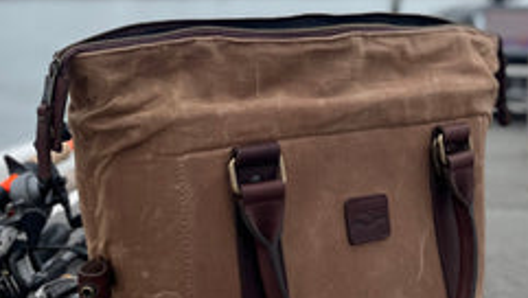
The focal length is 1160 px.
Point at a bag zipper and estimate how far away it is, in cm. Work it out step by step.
Position in the image: (202, 29)
Edges: (44, 86), (452, 20)
Apparent size = √((452 - 44)² + (86 - 20)²) = 413 px
Actual size ≈ 33.6 cm
Depth = focal length · actual size / apparent size = 1160 · 33.6 / 413 = 94.4 cm
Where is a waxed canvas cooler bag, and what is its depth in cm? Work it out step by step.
Position in the image: (279, 207)
Edges: (42, 176), (480, 220)
Apparent size = √((480 - 42)² + (220 - 176)²) = 440 px
Actual size ≈ 36.4 cm
Depth = focal length · actual size / apparent size = 1160 · 36.4 / 440 = 96.0 cm
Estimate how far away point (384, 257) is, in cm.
100.5
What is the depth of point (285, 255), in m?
0.950
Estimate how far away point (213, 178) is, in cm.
92.7
